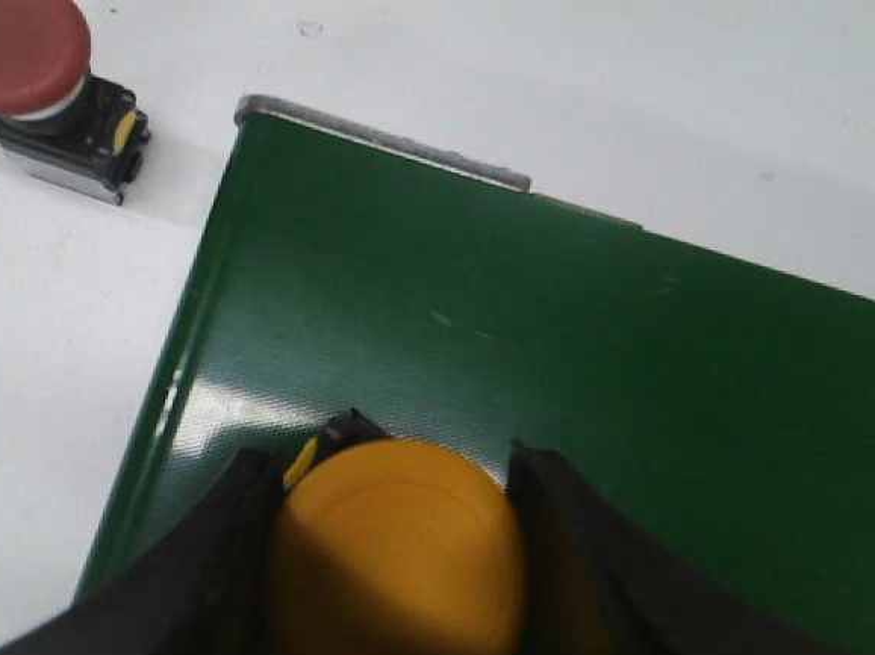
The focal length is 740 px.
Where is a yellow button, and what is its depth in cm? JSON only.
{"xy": [395, 586], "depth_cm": 10.1}
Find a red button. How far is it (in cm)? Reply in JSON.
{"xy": [12, 56], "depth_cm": 18.8}
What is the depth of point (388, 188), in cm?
19.7
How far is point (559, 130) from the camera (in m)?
0.286
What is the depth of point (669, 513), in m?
0.190
